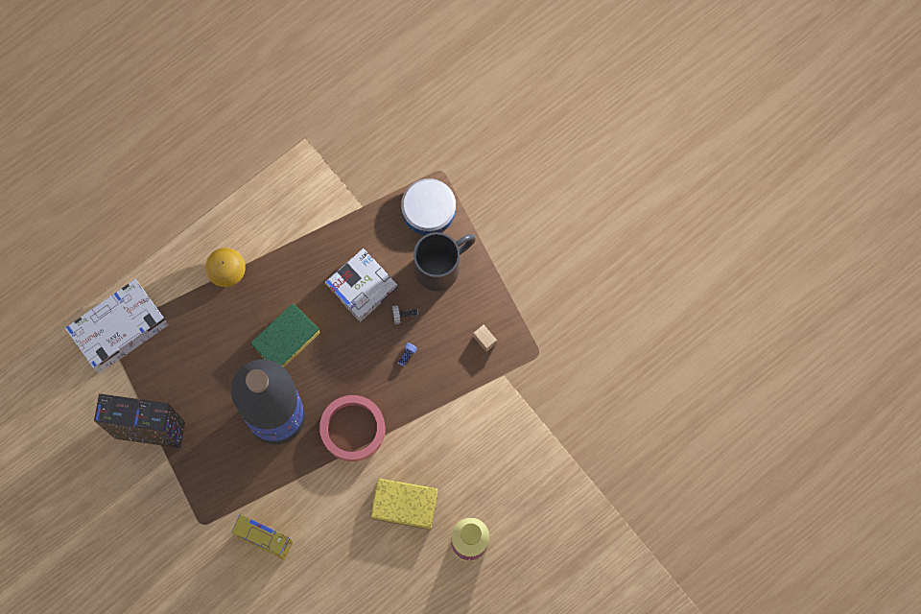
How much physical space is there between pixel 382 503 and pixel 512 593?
0.784 ft

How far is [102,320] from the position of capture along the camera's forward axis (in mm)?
2758

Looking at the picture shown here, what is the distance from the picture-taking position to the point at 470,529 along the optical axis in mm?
2600

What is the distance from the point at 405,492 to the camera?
2734 millimetres

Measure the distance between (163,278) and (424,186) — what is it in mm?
432

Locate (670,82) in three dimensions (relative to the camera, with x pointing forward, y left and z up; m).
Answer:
(3.559, -0.412, 0.442)

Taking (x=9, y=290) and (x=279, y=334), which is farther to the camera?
(x=9, y=290)

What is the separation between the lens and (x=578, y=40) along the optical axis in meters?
3.576

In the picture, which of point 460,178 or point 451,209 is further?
point 460,178

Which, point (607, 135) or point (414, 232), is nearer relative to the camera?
point (414, 232)

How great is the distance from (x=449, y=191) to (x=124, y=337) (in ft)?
1.800

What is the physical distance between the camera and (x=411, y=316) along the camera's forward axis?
280.4 cm

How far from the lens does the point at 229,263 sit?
2.777 meters

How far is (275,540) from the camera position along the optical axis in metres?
2.655

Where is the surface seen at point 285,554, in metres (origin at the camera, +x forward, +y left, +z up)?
(2.714, 0.262, -0.372)

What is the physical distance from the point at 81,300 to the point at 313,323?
829mm

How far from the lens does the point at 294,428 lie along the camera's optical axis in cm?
270.9
